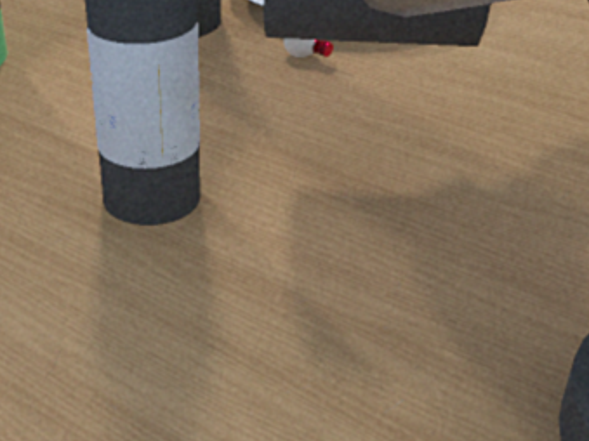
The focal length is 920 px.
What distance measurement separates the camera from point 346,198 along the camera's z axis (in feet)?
1.859

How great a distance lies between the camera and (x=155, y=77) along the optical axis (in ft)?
1.578

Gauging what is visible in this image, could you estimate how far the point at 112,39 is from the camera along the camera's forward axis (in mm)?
469

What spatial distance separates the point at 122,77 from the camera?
0.480 m

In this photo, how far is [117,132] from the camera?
0.502 m

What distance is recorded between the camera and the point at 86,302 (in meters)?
0.476

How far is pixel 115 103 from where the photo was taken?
0.491 metres

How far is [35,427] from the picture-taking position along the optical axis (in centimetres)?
40.4
